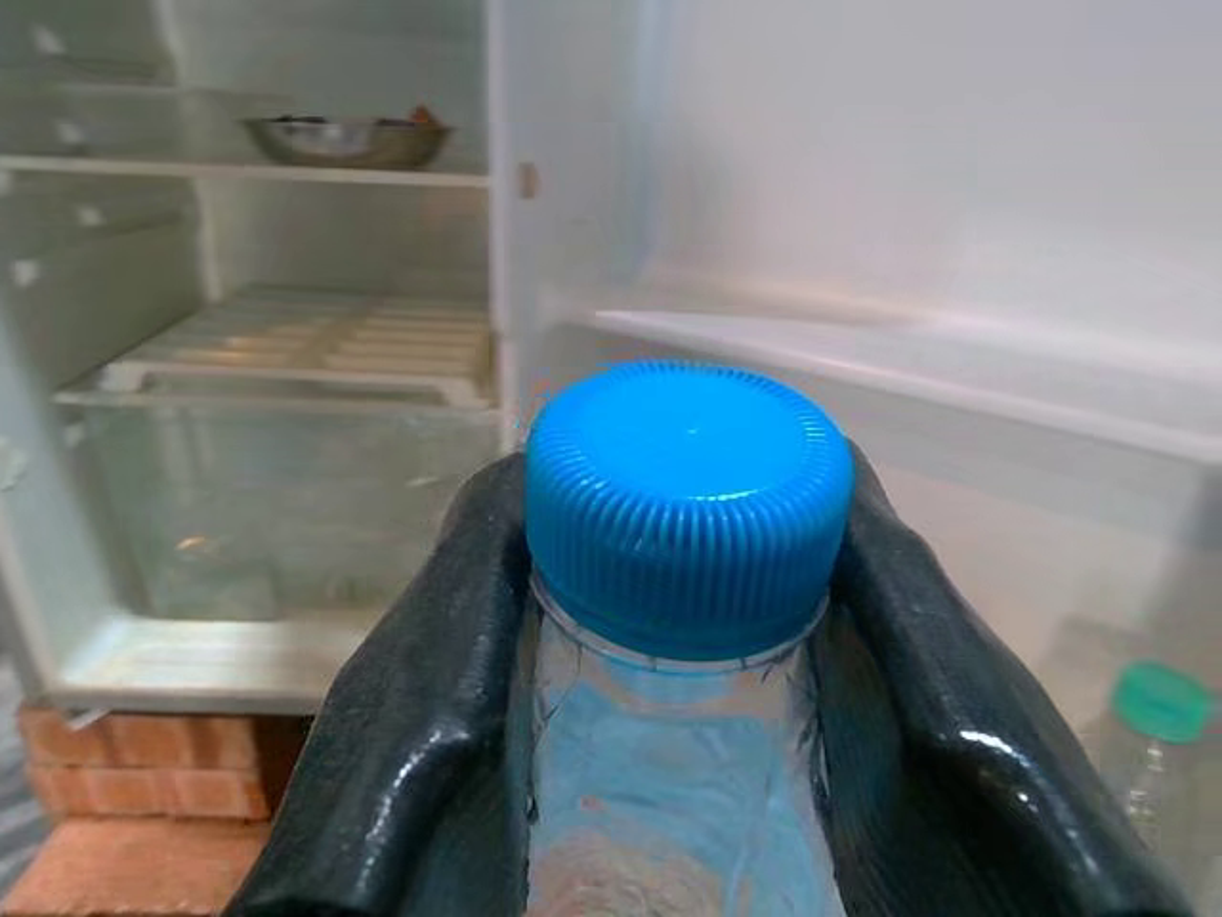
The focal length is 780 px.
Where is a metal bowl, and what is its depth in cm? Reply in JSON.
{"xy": [294, 142], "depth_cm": 52.9}
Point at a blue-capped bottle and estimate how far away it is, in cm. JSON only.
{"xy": [690, 488], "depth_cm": 6.4}
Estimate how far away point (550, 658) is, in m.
0.073
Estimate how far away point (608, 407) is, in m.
0.077
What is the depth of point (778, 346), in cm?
29.7
